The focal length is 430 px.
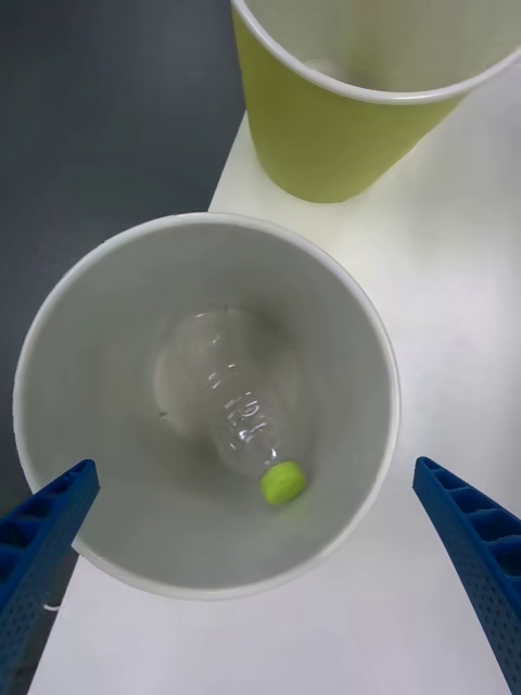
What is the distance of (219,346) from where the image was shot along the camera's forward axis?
45.8 centimetres

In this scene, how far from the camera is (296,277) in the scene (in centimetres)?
27.5

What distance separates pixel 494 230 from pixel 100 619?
601 millimetres

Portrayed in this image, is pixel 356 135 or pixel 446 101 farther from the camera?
pixel 356 135

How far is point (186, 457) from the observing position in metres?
0.421

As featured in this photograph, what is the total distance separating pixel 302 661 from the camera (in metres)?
0.455

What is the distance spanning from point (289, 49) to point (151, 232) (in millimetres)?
334

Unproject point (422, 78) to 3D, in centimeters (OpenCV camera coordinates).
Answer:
(14.3, -23.7, 36.9)

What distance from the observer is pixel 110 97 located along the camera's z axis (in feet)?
1.535

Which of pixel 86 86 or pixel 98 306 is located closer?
pixel 98 306

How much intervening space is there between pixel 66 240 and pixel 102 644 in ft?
1.433

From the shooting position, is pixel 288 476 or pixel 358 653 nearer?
pixel 288 476

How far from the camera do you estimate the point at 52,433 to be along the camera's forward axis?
248 mm

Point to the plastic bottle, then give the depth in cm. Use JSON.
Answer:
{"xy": [245, 417], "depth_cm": 45.2}

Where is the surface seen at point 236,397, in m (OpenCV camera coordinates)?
(-0.024, 0.051, 0.454)

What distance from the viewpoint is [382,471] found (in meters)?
0.229

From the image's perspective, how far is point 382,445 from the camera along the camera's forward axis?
23.4cm

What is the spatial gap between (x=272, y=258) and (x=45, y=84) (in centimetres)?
39.8
